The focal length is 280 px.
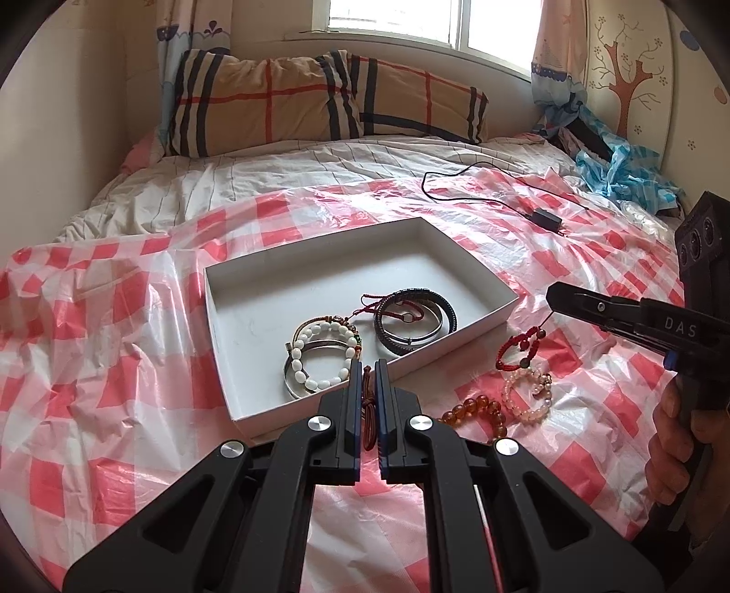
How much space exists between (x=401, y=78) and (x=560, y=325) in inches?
38.18

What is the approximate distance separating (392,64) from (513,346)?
1.04 metres

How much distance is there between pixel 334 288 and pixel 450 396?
165mm

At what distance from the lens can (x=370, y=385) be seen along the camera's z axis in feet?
0.39

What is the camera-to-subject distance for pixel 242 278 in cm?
29.3

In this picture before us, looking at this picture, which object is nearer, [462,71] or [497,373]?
[497,373]

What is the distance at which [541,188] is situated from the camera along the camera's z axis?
0.64m

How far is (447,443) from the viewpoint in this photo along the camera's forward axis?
69mm

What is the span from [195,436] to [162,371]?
0.07 meters

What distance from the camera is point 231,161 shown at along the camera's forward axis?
2.221 ft

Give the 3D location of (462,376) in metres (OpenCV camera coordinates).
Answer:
(0.088, 0.070, 0.231)

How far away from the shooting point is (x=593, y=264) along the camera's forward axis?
0.35 meters

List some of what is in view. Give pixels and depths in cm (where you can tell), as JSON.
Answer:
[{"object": "checked plastic sheet", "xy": [114, 388]}, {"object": "brown-red cord bracelet", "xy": [368, 411]}, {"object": "white box", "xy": [456, 340], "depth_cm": 23.6}, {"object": "red string bracelet", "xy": [518, 349]}]

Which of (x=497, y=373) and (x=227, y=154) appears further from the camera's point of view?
(x=227, y=154)

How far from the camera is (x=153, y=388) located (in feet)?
0.59

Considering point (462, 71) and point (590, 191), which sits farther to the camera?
point (462, 71)

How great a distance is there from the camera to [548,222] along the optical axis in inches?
19.00

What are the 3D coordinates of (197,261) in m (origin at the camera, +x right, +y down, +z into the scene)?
(-0.205, -0.045, 0.303)
